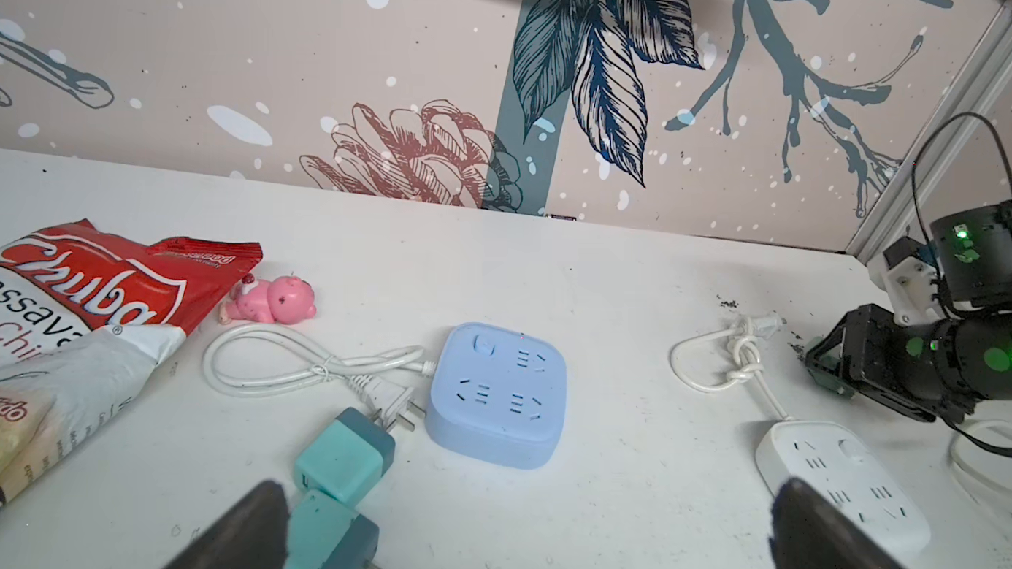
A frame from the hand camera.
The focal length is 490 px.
Operator: Answer with the object that is smaller in real life, the blue cube socket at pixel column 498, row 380 or the blue socket block at pixel column 347, row 459.
Robot: the blue socket block
Operator: Considering the location of the blue cube socket at pixel column 498, row 380, what displacement along the camera's left/right, up/down and forward/back would the blue socket block at pixel column 347, row 459 need to reach it?
Robot: 8.5 cm to the right, 2.2 cm up, 7.2 cm forward
